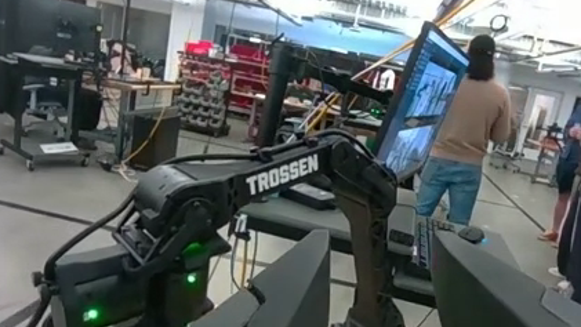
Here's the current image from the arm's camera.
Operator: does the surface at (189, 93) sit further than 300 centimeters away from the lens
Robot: Yes.
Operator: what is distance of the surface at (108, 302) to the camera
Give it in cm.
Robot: 39.1
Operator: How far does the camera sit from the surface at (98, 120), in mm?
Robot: 4552
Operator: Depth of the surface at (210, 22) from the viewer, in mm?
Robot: 5378
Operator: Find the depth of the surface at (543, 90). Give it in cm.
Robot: 458.7
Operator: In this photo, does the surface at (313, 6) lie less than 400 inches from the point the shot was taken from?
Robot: Yes.
